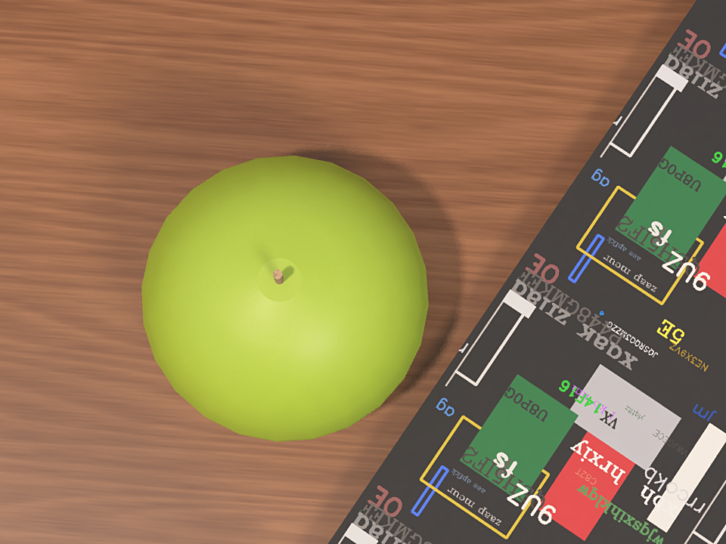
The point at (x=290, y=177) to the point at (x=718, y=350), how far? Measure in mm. 145 millimetres
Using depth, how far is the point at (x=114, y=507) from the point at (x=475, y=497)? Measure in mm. 110 millimetres
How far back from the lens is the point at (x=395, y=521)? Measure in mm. 549 millimetres
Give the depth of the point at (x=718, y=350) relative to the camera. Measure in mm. 557 millimetres
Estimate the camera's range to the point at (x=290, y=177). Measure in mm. 509 millimetres
